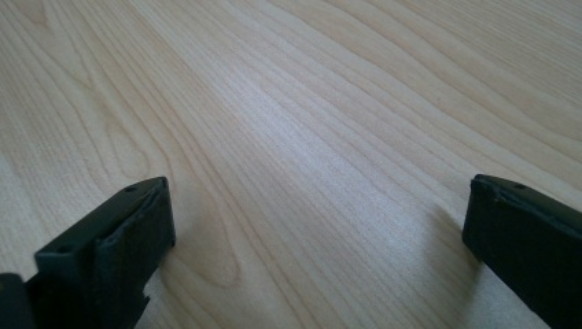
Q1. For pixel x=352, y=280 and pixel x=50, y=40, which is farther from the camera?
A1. pixel x=50, y=40

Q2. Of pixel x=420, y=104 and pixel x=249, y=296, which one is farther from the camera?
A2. pixel x=420, y=104

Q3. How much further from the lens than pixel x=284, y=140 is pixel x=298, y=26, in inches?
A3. roughly 1.1 in

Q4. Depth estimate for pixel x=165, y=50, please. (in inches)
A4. roughly 5.3 in

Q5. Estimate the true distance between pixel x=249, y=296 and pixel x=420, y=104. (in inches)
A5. roughly 3.8 in

